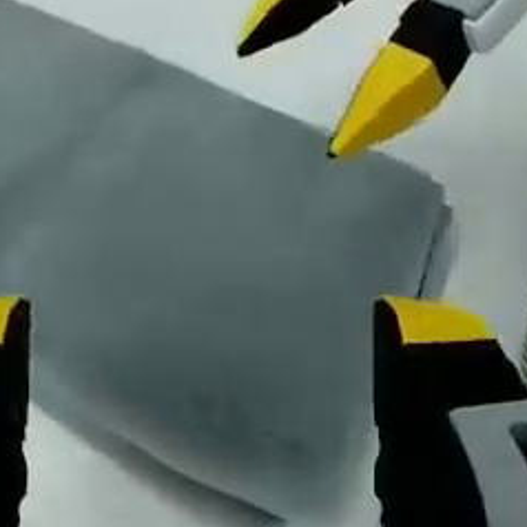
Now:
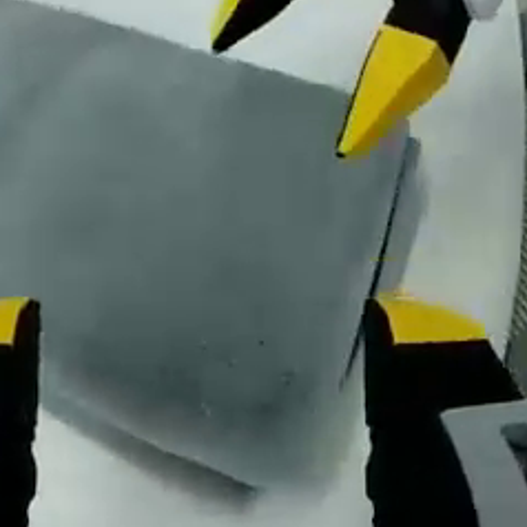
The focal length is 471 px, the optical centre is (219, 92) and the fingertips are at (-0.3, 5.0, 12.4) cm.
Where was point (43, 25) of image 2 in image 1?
[88, 49]
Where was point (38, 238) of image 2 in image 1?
[72, 258]
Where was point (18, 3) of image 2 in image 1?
[65, 24]
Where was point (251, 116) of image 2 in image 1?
[286, 157]
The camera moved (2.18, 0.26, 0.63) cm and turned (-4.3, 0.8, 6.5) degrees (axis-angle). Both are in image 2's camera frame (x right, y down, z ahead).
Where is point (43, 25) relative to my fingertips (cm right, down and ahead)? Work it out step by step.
In image 1: (88, 49)
Lens distortion: too large to triangulate
Depth by eye ≈ 28.1 cm
Right of the camera ≈ -11.2 cm
Down from the camera ≈ -4.2 cm
From the fingertips = (right, down, depth) − fingertips = (-11.2, -4.2, 28.1) − (-0.3, 5.0, 12.4) = (-10.9, -9.2, 15.7) cm
If I closed now, would that point be between the fingertips? no
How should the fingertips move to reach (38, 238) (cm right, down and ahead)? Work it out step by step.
In image 1: (72, 258)
Lens distortion: too large to triangulate
Depth by eye ≈ 18.0 cm
Right of the camera ≈ -7.6 cm
Down from the camera ≈ 6.1 cm
From the fingertips = (right, down, depth) − fingertips = (-7.6, 6.1, 18.0) − (-0.3, 5.0, 12.4) = (-7.3, 1.1, 5.6) cm
If I closed now, would that point be between the fingertips? no
